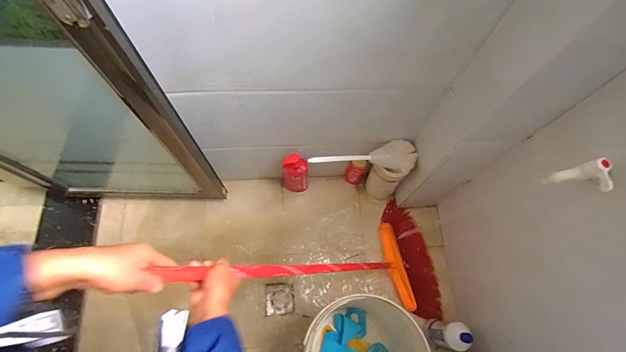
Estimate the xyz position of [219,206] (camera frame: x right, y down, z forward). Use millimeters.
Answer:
(-354, 115, 1253)

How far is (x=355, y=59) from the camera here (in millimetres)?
695

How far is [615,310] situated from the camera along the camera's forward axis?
2.537ft

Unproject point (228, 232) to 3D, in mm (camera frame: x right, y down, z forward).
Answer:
(-313, 208, 1218)

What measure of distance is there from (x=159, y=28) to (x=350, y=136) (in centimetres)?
59.2

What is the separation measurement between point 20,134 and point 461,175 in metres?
1.548

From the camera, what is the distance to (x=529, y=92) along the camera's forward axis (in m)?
0.587

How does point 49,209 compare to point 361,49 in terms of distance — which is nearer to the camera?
point 361,49

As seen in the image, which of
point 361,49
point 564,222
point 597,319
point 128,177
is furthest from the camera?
point 128,177

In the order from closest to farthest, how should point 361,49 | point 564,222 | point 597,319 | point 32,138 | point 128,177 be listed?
point 361,49 → point 597,319 → point 564,222 → point 128,177 → point 32,138

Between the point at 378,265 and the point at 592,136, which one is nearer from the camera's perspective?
the point at 592,136

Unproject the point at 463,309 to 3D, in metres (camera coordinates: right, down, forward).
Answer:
(0.499, 0.442, 1.094)

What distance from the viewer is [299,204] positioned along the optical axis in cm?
129.1

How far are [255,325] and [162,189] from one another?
22.22 inches

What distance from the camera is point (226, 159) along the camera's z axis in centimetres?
111.8

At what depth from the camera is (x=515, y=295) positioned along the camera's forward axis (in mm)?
971

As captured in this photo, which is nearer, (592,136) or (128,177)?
(592,136)

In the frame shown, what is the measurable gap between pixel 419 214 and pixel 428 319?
1.212 feet

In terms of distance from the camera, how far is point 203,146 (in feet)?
3.322

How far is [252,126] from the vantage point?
3.033 ft

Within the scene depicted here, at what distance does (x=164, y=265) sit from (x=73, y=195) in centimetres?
100.5

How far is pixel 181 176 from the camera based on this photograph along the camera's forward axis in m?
1.043

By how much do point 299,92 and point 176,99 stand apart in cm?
29.4
